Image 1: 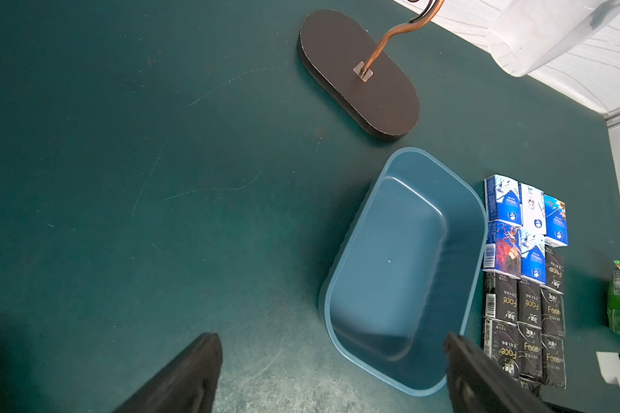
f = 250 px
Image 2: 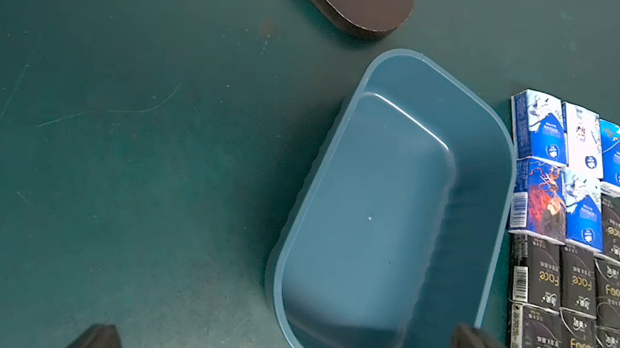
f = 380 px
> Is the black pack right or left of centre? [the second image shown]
right
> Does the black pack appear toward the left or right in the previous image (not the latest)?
right
